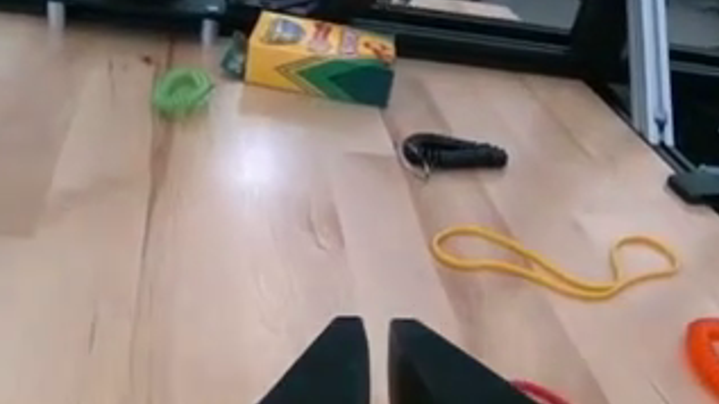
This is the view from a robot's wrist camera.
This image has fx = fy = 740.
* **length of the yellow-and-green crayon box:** 9.4 cm
